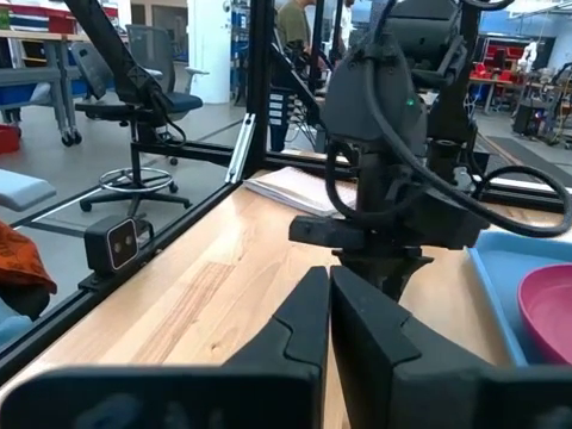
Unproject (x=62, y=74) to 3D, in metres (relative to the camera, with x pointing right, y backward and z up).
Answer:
(-1.964, -3.406, 1.232)

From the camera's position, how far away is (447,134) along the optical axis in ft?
2.163

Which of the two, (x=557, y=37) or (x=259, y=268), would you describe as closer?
(x=259, y=268)

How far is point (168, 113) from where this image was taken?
0.887 metres

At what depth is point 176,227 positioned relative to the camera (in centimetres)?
50.9

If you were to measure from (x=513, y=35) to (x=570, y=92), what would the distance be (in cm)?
105.0

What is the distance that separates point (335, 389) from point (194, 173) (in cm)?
298.3

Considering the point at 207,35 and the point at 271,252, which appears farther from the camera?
the point at 207,35

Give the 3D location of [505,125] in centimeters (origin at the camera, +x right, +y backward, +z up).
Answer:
(319.3, -547.9, 128.8)

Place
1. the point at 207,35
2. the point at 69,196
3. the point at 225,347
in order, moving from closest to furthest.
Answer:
the point at 225,347 → the point at 69,196 → the point at 207,35

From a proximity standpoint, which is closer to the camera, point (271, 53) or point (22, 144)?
point (271, 53)

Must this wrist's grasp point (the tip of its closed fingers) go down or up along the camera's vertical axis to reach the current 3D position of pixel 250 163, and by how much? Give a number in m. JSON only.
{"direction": "up", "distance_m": 0.120}

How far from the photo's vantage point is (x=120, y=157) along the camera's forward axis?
3.357m

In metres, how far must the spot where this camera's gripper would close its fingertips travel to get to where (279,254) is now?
0.363

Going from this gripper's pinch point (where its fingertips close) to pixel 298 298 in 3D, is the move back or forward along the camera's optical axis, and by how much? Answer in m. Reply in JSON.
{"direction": "back", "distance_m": 0.028}

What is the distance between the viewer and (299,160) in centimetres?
80.0

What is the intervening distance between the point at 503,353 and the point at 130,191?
8.087 feet

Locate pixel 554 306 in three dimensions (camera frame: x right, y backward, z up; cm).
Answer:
(27.9, -39.0, -9.6)

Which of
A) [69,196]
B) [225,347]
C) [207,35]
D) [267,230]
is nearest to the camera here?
[225,347]

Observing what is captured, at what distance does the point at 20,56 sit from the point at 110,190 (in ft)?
6.331

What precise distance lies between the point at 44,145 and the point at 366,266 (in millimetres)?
3984

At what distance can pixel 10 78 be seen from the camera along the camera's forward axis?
121.09 inches

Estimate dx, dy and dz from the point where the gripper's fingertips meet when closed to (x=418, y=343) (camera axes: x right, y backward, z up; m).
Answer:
(0.009, 0.047, -0.003)

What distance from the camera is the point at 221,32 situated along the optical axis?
4775 millimetres

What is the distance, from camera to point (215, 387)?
34mm

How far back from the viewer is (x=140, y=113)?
2.794 ft

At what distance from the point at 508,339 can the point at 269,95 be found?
1.947ft
